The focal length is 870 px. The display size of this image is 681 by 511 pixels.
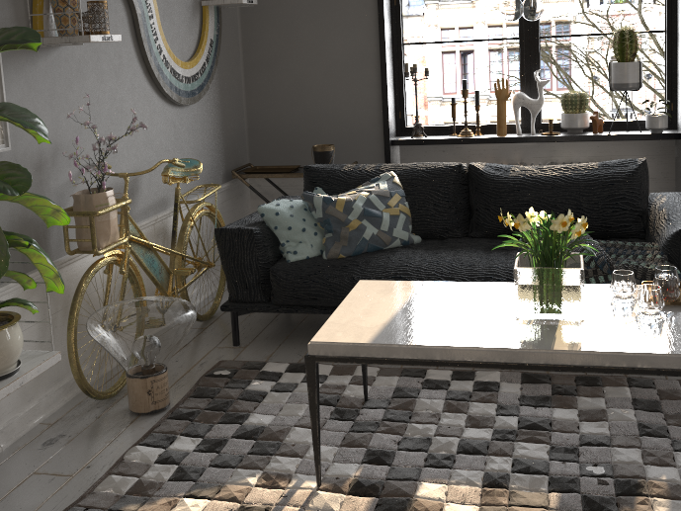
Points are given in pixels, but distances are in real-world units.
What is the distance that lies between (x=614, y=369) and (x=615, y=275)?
57 cm

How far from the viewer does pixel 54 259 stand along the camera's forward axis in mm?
3666

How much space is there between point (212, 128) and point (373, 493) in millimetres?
2949

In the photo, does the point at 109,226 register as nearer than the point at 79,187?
Yes

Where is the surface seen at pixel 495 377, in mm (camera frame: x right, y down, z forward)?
(644, 500, 3698)

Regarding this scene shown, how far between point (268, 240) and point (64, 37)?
1.39 metres

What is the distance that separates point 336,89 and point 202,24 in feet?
3.24

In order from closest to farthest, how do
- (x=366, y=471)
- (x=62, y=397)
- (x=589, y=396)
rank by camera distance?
1. (x=366, y=471)
2. (x=589, y=396)
3. (x=62, y=397)

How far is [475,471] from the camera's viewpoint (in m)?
2.95

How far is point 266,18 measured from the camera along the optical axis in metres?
5.56

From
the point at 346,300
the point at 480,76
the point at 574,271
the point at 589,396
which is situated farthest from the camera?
the point at 480,76

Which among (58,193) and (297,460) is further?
(58,193)

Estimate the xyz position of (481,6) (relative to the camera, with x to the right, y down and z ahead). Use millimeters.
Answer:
(5749, -10092, 34668)

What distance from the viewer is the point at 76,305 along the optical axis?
3460 mm

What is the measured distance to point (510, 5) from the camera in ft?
8.60

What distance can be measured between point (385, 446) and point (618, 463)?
0.78 meters

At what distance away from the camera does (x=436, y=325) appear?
9.41ft

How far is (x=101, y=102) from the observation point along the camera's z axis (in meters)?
3.98

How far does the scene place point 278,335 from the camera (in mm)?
4425

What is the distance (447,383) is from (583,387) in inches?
21.4

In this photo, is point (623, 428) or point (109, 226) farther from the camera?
point (109, 226)

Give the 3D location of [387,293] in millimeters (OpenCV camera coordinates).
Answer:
(175, 136, 3254)

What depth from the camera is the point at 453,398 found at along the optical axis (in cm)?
352
